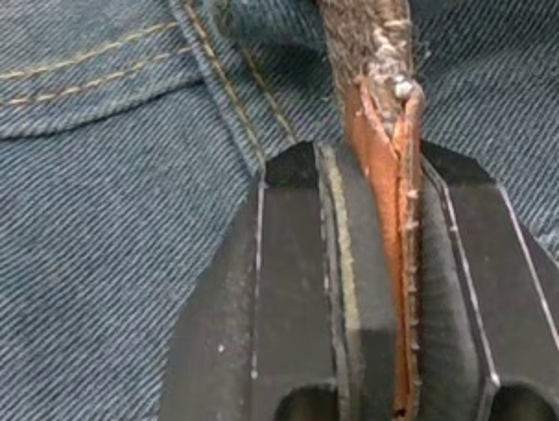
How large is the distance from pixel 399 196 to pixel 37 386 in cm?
5.9

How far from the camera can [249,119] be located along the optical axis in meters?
0.114

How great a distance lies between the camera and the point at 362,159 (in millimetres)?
94

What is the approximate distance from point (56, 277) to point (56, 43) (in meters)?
0.042

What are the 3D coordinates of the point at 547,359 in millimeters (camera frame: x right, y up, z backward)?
(23, -13, -61)

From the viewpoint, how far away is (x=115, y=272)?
4.35 inches

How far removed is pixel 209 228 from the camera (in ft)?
0.362

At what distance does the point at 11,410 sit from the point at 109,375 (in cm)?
1.4

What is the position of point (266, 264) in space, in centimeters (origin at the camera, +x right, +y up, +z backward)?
(-0.1, -0.5, -6.8)

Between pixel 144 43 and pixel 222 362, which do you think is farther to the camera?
pixel 144 43

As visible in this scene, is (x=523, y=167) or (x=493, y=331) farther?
(x=523, y=167)

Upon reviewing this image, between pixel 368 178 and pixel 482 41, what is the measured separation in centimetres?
3.5

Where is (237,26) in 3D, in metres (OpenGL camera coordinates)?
(-0.007, 0.030, -0.119)

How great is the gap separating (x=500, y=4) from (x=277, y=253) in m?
0.062

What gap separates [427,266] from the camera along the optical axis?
7.7 centimetres

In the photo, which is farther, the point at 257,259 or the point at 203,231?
the point at 203,231

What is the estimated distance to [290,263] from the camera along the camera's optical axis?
0.068 m

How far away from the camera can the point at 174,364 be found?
66 millimetres

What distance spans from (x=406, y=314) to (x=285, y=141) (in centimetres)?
4.1

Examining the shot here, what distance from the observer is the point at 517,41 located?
0.109m

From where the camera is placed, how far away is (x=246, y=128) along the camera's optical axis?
0.113 metres
